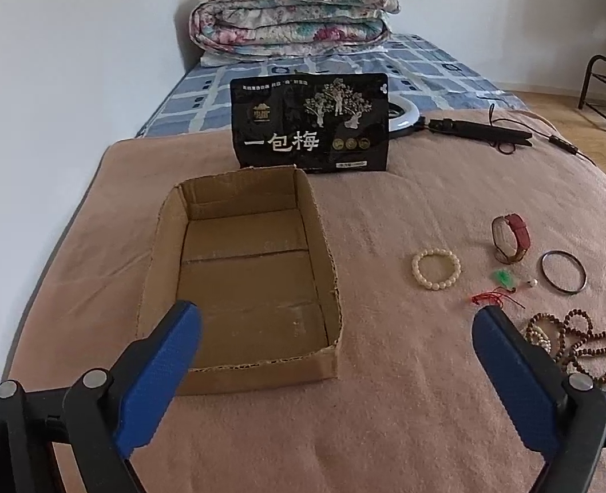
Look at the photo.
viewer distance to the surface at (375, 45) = 112.9 cm
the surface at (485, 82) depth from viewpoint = 90.2 cm
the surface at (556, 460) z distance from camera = 4.7 cm
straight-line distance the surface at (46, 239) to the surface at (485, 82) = 117.7 cm
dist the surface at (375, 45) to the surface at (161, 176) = 97.7 cm
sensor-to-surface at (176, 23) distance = 98.5 cm
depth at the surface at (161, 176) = 56.3 cm
